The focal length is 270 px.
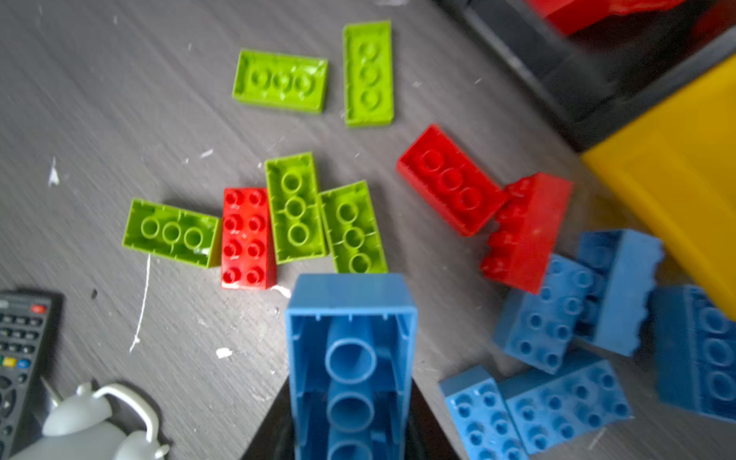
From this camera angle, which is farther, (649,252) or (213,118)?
(213,118)

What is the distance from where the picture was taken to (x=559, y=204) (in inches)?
6.25

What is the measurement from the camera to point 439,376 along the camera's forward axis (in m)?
0.185

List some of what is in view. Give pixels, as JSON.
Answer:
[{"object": "blue brick", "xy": [351, 312]}]

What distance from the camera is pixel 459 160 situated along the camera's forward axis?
172 millimetres

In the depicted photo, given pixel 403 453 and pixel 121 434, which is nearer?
pixel 403 453

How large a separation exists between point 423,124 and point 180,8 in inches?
8.19

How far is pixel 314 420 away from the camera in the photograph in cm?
6.8

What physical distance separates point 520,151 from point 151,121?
274 millimetres

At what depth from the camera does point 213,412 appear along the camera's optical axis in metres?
0.185

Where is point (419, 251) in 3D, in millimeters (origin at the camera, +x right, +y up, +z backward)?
(35, -14, -190)

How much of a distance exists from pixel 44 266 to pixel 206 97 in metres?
0.179

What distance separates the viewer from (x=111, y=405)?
0.186m

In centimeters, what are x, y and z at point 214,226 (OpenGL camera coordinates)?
(-10.5, 0.2, -17.6)

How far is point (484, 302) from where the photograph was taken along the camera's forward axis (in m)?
0.188

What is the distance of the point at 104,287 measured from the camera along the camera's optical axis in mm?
192

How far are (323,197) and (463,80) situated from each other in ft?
0.416

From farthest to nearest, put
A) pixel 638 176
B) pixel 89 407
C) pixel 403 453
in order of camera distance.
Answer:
pixel 89 407
pixel 638 176
pixel 403 453
